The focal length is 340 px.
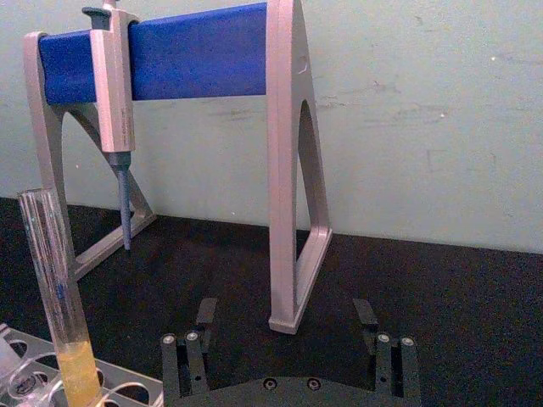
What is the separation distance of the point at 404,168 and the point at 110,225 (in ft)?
1.438

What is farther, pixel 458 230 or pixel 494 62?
pixel 458 230

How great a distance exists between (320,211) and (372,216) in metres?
0.070

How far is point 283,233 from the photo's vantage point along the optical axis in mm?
281

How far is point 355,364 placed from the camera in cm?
27.0

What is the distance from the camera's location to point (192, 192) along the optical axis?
503 mm

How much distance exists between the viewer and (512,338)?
0.273 m

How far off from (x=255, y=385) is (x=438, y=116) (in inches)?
13.07

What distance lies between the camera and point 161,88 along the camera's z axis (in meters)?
0.296

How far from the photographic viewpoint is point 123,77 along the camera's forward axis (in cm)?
28.9

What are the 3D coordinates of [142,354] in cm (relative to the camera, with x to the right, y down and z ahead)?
(-11.4, 13.7, 30.0)

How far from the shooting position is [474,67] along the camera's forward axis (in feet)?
1.033

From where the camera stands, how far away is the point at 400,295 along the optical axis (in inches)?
12.90

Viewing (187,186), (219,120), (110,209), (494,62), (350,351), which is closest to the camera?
(350,351)

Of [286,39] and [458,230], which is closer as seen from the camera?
[286,39]

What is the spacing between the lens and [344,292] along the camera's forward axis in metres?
0.339

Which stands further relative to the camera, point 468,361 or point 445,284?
point 445,284

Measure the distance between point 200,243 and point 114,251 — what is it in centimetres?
11.9

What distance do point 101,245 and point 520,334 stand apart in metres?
0.473

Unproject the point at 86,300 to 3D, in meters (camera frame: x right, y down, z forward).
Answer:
(-0.204, 0.108, 0.371)

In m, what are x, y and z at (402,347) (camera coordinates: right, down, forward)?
(0.052, 0.057, 0.131)

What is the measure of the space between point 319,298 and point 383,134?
0.192 m

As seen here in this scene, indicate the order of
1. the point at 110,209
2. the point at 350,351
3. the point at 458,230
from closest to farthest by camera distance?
1. the point at 350,351
2. the point at 458,230
3. the point at 110,209
